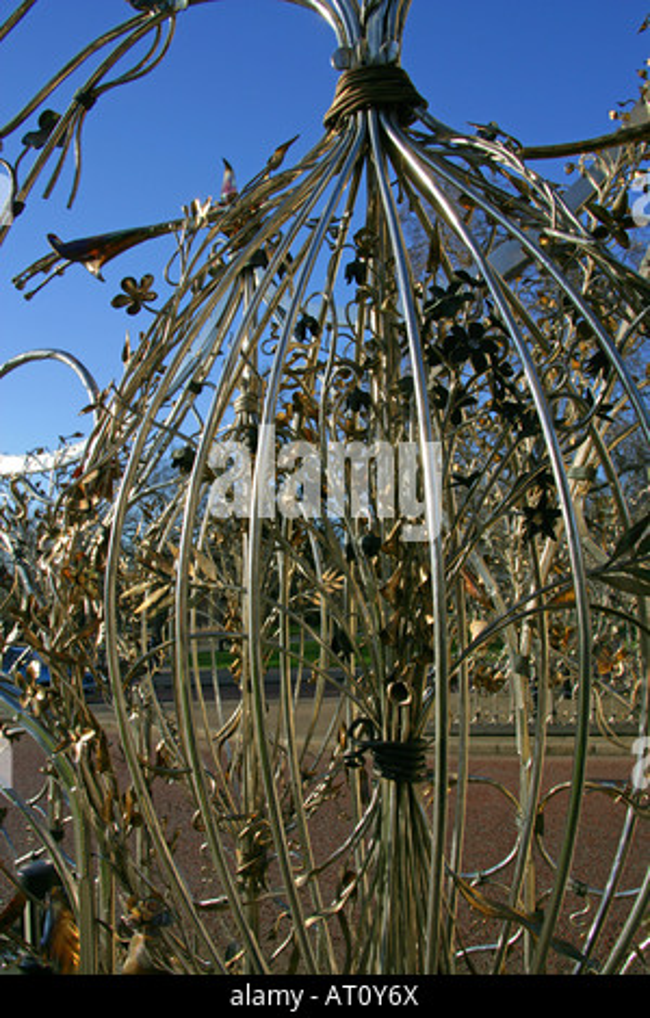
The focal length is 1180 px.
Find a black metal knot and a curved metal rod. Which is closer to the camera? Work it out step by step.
Black metal knot: pixel (373, 94), depth ≈ 177.8 cm
Curved metal rod: pixel (434, 546), depth ≈ 144.2 cm
Comparison: 144.2 < 177.8
Closer: curved metal rod
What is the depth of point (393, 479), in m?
1.839
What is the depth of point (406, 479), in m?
1.814
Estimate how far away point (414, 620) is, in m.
1.780
